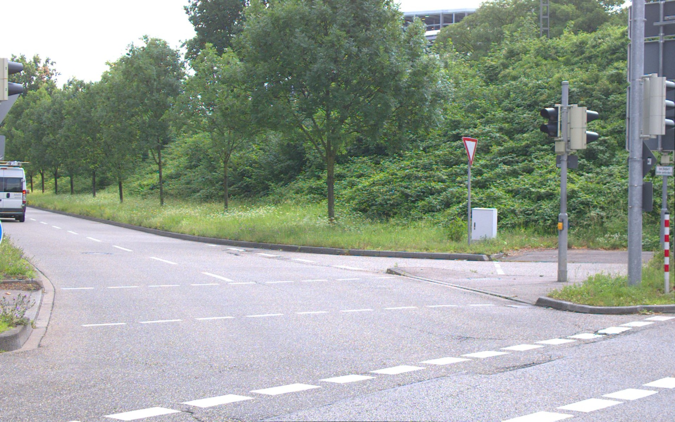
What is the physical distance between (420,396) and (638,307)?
25.9ft

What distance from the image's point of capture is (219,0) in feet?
233

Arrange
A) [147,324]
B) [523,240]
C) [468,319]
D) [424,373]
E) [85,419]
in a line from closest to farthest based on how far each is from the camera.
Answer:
[85,419] < [424,373] < [147,324] < [468,319] < [523,240]

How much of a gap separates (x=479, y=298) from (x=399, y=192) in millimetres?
22491

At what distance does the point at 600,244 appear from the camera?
106ft

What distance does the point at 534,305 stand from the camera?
54.8ft

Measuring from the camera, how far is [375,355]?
11465mm

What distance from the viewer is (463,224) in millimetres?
33571

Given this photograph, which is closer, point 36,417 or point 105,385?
point 36,417

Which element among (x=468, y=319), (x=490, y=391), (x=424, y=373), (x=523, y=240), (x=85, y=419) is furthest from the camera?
(x=523, y=240)

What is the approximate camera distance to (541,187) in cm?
3583

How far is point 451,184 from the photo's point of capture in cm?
3905

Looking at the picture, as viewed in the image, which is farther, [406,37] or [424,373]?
[406,37]

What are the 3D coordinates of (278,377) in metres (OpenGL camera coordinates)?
(-0.47, -1.41, -10.01)

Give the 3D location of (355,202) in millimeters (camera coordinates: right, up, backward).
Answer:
(717, 150, -43236)

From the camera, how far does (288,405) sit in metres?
8.74

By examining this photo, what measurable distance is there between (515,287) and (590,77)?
925 inches

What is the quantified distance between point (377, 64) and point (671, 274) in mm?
20296

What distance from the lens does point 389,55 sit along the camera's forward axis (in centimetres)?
3681

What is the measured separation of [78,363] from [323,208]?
34790mm

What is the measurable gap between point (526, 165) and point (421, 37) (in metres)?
5.30

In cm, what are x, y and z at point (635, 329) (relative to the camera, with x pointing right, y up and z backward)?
(345, -140, -1385)

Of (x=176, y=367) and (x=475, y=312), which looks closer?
(x=176, y=367)
